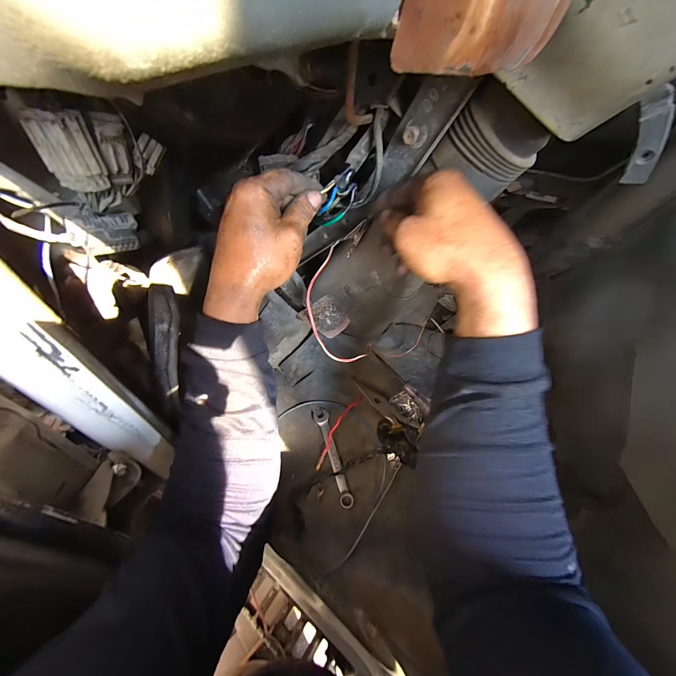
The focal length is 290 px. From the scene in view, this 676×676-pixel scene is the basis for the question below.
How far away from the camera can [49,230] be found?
8.78 inches

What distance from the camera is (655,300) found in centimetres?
33.1

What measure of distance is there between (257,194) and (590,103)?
0.724 ft

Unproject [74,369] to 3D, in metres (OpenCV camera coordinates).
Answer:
(-0.200, 0.024, 0.218)

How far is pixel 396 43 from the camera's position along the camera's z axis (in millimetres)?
115

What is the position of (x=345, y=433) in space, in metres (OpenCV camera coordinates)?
(0.010, 0.134, 0.401)

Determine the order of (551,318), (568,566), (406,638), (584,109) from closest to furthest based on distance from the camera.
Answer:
1. (584,109)
2. (568,566)
3. (406,638)
4. (551,318)

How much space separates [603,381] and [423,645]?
345mm

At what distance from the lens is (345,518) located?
33.8cm

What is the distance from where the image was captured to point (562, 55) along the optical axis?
0.156m

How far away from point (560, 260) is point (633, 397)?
0.242 meters

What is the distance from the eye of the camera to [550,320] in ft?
1.467

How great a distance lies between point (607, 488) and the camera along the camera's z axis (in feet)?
0.921

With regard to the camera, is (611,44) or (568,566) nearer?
(611,44)

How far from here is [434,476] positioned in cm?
22.7

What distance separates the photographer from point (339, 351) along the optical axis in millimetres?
486

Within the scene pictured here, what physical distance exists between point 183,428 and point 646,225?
1.946ft

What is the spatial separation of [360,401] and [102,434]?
29.9 centimetres

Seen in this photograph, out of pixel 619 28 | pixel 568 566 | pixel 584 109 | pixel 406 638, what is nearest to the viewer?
pixel 619 28

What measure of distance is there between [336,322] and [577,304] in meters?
0.358

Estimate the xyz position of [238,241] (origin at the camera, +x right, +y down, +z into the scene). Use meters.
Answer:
(-0.081, -0.079, 0.233)

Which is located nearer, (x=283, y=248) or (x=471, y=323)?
(x=471, y=323)
